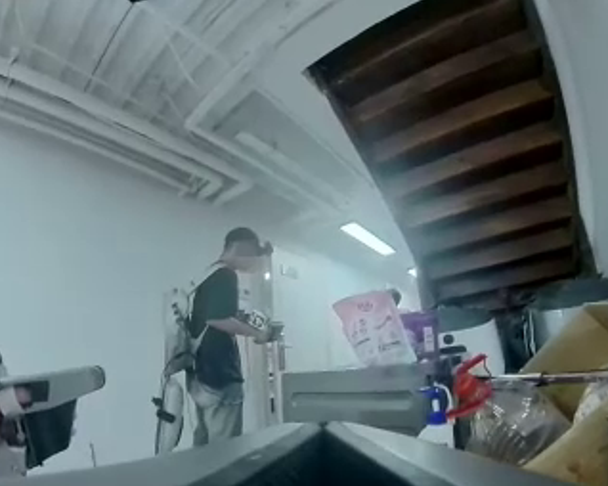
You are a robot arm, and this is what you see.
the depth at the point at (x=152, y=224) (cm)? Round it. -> 214 cm or so.
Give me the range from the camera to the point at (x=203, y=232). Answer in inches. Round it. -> Around 97 in.
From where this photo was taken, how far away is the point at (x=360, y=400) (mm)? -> The point at (x=360, y=400) sits about 714 mm away.
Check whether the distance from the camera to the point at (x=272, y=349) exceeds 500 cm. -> No.
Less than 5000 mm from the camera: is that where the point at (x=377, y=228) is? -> Yes.
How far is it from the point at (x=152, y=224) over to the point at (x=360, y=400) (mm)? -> Estimated: 2044 mm.
